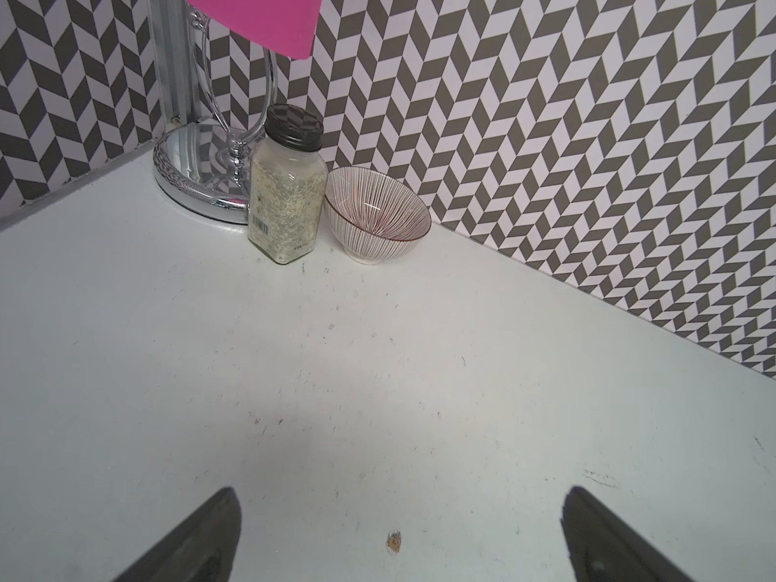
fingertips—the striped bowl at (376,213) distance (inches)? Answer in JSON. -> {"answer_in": 13}
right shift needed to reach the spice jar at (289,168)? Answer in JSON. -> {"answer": false}
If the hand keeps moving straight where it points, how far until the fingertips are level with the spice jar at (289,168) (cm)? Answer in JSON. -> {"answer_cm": 21}
